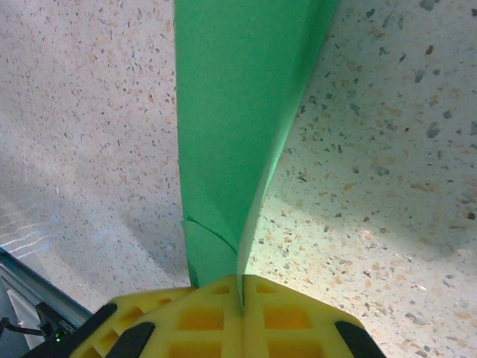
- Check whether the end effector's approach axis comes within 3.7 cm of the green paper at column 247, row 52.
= no
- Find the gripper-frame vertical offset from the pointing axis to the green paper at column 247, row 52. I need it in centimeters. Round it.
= up: 7
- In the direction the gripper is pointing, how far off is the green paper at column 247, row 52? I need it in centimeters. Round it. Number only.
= 5
